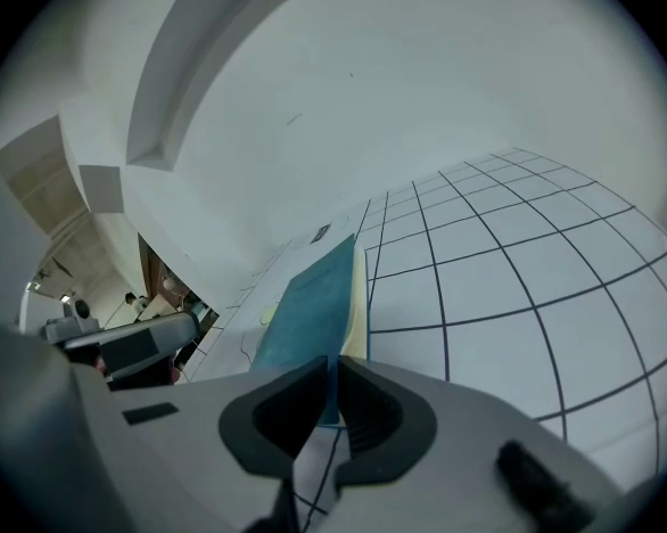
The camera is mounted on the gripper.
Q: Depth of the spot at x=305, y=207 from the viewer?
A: About 523 millimeters
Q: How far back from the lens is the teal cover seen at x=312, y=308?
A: About 174 millimeters
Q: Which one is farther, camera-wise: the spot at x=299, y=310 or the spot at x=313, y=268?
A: The spot at x=313, y=268
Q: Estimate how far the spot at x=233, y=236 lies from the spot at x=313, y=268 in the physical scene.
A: About 635 millimeters
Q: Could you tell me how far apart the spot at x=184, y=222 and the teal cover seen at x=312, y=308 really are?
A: About 764 millimeters
